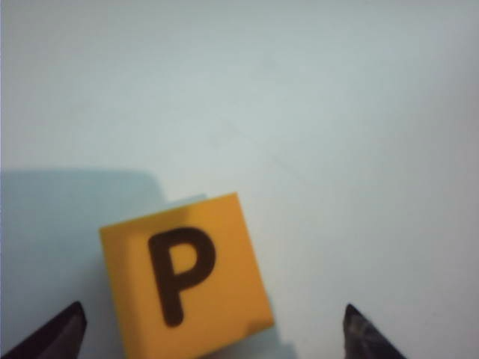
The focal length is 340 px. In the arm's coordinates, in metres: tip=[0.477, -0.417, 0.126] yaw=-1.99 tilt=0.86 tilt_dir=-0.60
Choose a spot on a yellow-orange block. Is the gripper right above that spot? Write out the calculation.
Yellow-orange block: pixel (188, 277)
Going straight down, the gripper lands at: (204, 313)
Error right in the picture ≈ -0.007 m
Error up in the picture ≈ 0.011 m
Picture right, in the arm's axes = (cos(yaw), sin(yaw)) = (cos(-1.99), sin(-1.99)) = (-0.407, -0.913)
Picture up, in the arm's axes = (-sin(yaw), cos(yaw)) = (0.913, -0.407)
Move = error right * picture right + error up * picture up = -0.007 * (-0.407, -0.913) + 0.011 * (0.913, -0.407) = (0.013, 0.002) m
New position = tip + move = (0.477, -0.417) + (0.013, 0.002) = (0.490, -0.415) m
Distance to move = sqrt(0.013^2 + 0.002^2) = 0.013 m
Lined up (within 0.02 m)? 0.013 < 0.02, so yes
